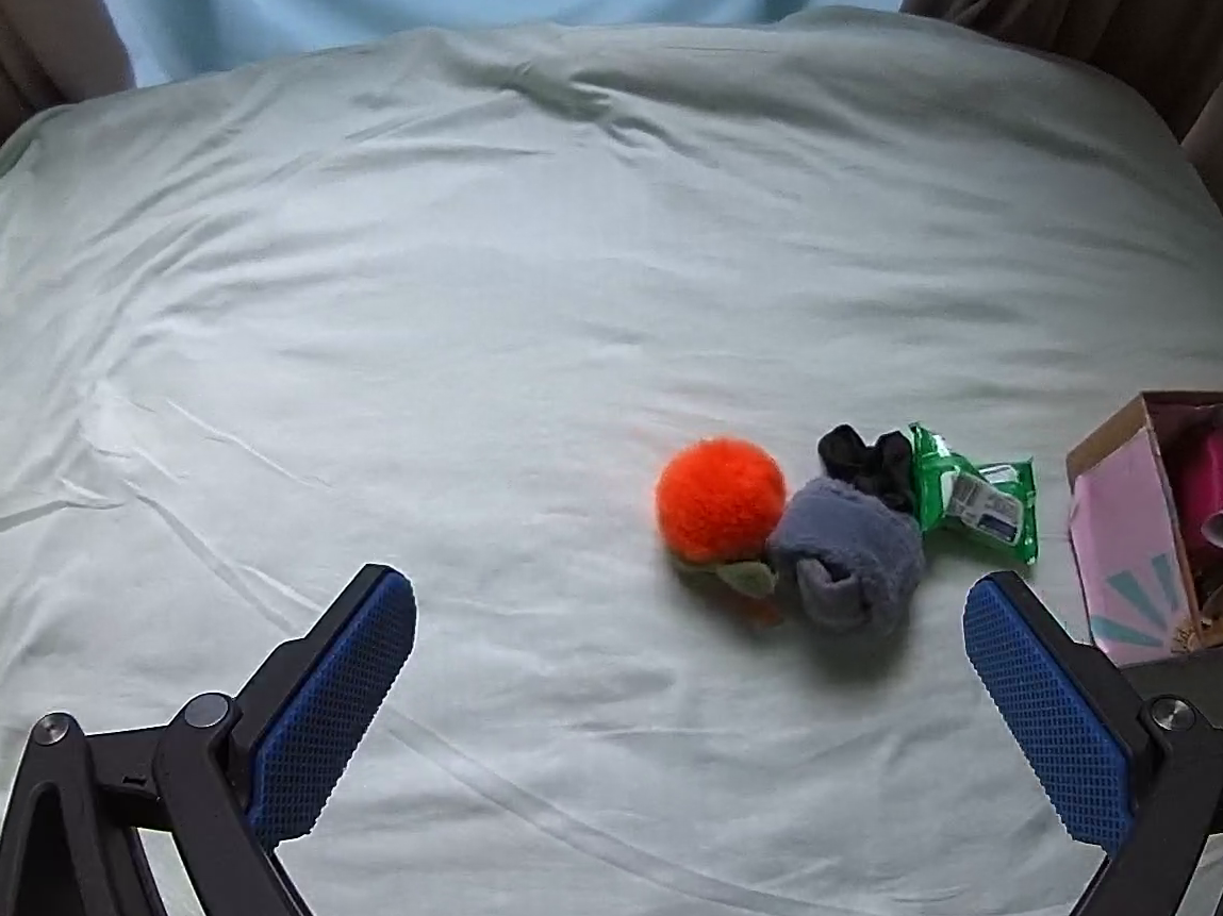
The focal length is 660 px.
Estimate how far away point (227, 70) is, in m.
0.563
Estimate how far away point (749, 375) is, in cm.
45.0
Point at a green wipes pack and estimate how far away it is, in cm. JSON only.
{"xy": [990, 501], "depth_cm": 38.2}
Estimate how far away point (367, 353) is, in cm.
42.3
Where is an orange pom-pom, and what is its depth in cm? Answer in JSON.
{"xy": [724, 487], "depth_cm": 34.3}
